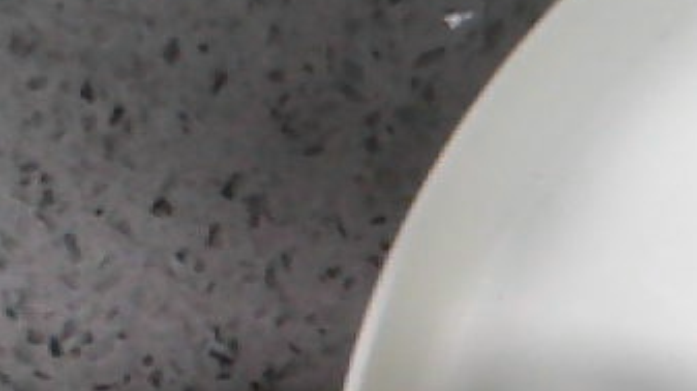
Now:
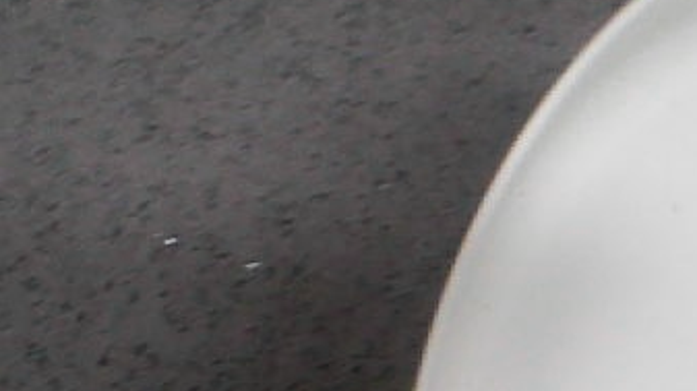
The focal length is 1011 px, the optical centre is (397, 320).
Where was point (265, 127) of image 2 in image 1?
out of view
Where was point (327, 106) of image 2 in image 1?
out of view
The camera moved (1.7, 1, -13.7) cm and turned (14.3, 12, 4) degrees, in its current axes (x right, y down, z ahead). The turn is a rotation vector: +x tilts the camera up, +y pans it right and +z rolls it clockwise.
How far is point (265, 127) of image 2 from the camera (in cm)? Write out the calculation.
In image 1: out of view, so can't triangulate
Depth: about 28.3 cm
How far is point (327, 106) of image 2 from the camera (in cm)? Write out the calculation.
In image 1: out of view, so can't triangulate
Depth: about 28.7 cm
